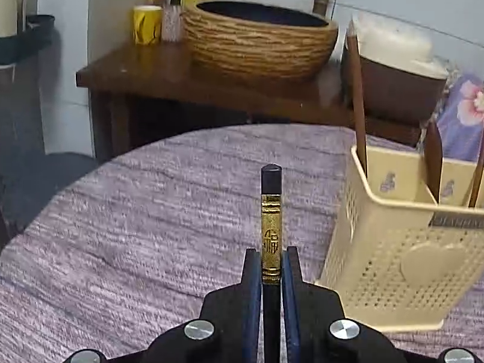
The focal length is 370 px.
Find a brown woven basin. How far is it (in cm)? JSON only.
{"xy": [239, 38], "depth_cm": 73.1}
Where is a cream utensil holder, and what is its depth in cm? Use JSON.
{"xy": [406, 256], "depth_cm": 25.2}
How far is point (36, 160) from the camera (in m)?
0.865
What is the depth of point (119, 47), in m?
0.938
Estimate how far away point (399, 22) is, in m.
1.089
